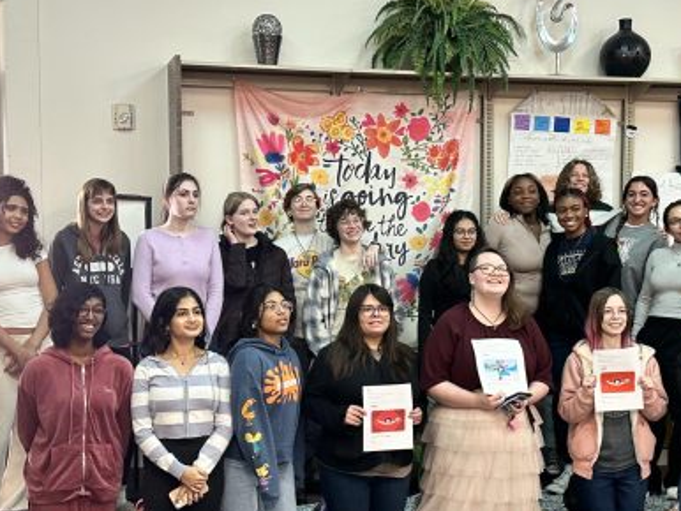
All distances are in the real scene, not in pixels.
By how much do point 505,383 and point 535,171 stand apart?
2.06m

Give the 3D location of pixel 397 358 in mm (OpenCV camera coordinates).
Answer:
(227, 408, 4280)

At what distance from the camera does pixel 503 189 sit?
5.51 m

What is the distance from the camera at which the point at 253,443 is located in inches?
158

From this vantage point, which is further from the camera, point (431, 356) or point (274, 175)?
point (274, 175)

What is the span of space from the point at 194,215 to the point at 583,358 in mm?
1960

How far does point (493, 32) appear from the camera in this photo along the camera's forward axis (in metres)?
5.66

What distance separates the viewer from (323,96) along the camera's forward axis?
5.73 meters

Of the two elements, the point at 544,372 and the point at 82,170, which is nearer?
the point at 544,372

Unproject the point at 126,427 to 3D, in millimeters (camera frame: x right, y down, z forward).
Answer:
(-794, 638, 4038)

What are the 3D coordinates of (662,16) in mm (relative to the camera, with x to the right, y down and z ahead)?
(1835, -1361, 6196)

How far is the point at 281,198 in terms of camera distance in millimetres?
5635

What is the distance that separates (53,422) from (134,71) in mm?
2247

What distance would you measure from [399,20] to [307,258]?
137 cm

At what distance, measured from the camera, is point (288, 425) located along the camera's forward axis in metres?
4.15

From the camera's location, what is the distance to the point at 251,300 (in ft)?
14.0

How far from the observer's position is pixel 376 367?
13.9 ft

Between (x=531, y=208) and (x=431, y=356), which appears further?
(x=531, y=208)

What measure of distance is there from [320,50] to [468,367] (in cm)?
222

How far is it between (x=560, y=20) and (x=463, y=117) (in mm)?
761

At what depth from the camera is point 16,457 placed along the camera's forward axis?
14.5 feet
